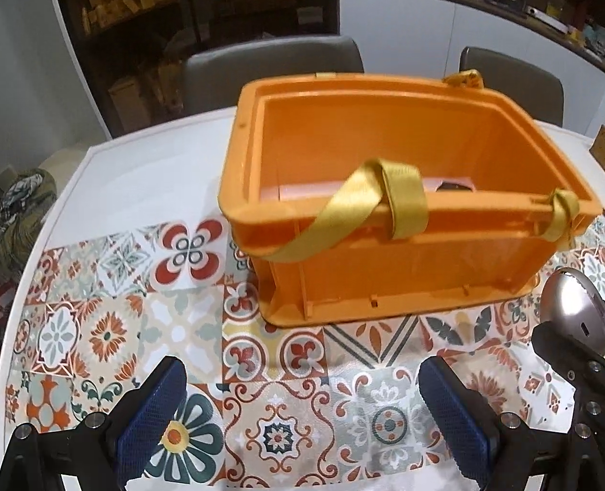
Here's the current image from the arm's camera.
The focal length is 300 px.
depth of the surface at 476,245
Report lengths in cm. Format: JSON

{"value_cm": 18.7}

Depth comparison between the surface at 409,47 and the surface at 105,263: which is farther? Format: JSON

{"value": "surface at 409,47"}

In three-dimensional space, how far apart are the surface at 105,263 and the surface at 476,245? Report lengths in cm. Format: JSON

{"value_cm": 40.2}

